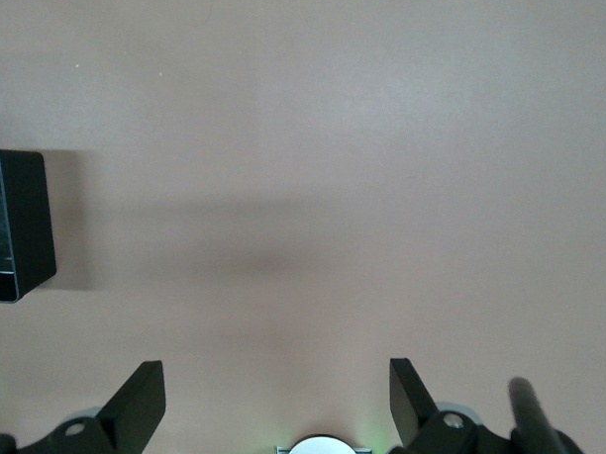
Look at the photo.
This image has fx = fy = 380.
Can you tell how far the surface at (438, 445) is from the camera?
9.4 cm

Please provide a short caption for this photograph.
A pale surface viewed from a gripper-mounted camera, with a dark box-like object at the left edge.

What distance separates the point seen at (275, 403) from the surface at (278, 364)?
8.5 cm

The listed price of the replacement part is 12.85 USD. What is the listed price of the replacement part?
12.85 USD

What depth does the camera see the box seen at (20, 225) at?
58.8 cm

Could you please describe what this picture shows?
The picture shows a plain, light-coloured surface with soft shadows, a dark box-like object at the left edge, and black gripper parts along the bottom on either side of a white rounded shape.

